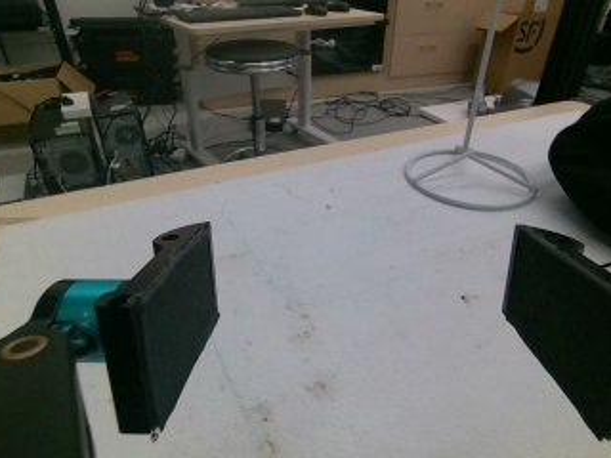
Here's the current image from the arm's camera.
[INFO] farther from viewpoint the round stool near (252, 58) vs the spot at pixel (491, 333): round stool near (252, 58)
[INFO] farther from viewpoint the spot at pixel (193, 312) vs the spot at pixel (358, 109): spot at pixel (358, 109)
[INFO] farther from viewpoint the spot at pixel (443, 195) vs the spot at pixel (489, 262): spot at pixel (443, 195)
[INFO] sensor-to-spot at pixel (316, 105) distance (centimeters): 263.9
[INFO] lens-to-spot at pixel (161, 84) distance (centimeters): 261.1
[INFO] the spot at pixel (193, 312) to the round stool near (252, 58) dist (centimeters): 135.1
